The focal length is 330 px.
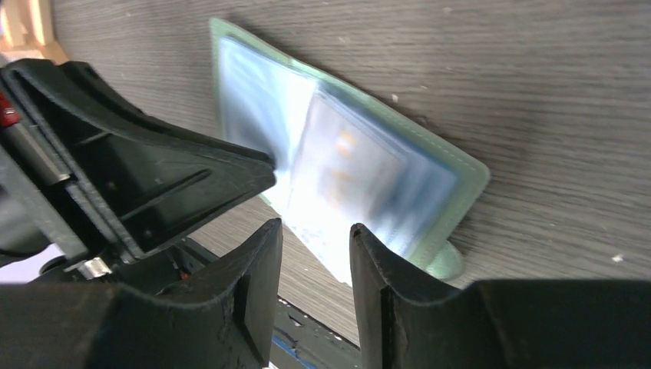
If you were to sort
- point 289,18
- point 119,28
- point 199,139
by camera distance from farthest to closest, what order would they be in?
point 119,28, point 199,139, point 289,18

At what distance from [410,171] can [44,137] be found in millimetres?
156

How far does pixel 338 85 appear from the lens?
5.94 inches

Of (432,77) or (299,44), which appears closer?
(432,77)

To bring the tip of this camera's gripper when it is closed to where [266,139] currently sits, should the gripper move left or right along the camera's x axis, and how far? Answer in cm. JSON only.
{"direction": "left", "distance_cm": 2.9}

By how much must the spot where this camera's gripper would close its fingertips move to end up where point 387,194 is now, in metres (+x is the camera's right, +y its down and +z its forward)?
(0.032, -0.015, -0.004)

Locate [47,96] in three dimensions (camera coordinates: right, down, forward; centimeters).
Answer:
(-11.4, -3.8, 13.7)

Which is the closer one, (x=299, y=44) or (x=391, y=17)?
(x=391, y=17)

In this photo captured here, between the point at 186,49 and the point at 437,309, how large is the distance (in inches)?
9.26

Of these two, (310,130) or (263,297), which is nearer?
(263,297)

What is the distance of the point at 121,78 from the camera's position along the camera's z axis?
31.3 cm

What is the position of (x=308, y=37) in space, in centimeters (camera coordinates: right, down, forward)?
(-0.6, -7.0, 15.4)

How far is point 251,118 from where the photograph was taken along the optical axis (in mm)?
195

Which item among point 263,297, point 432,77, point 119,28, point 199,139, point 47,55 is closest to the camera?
point 263,297

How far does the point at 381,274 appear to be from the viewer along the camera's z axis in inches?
3.33

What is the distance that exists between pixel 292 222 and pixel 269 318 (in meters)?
0.093

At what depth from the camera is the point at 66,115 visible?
0.148 meters

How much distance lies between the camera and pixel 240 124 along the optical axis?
0.205 m

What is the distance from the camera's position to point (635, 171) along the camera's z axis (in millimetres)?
96

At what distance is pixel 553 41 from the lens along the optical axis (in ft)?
0.317

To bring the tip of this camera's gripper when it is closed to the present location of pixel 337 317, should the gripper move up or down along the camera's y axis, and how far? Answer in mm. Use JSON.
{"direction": "down", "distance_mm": 72}

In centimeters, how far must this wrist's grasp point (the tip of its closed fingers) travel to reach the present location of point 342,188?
2.5

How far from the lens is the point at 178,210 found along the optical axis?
17.6cm

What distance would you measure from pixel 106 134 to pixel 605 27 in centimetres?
19.0

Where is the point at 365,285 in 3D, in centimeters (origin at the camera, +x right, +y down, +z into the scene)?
(1.2, 2.7, 9.1)

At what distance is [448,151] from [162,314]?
114 millimetres

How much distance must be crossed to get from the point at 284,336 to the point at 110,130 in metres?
0.229
